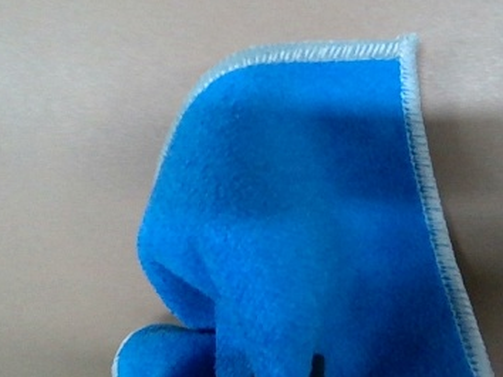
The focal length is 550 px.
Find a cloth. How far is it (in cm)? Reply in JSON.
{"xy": [293, 242], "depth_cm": 14.8}
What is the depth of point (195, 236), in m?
0.148
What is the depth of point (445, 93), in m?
0.193
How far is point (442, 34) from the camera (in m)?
0.191
